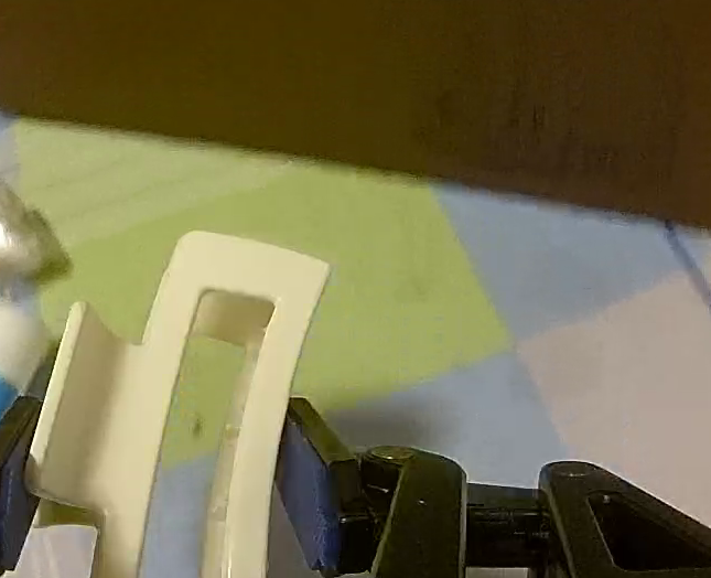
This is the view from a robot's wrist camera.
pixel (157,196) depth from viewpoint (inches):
12
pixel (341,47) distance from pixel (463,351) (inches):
4
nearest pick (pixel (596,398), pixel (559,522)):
pixel (559,522)
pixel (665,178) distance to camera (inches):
10
